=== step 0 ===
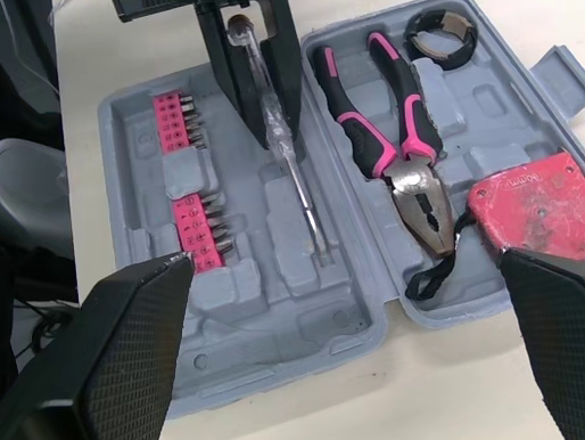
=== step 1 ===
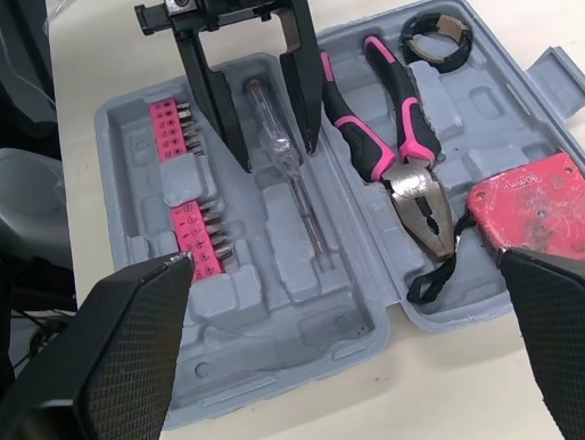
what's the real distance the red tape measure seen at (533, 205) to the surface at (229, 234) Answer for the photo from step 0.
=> ~15.4cm
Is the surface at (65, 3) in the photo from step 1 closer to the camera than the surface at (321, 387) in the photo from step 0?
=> no
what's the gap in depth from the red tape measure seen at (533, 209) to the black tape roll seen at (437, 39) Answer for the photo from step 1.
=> ~7.6cm
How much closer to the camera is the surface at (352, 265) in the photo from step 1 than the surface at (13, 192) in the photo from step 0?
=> 15.1cm
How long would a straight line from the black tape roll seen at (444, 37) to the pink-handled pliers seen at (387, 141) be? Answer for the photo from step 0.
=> ~10.3cm
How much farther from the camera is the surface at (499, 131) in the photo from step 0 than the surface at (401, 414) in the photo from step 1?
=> 5.3cm
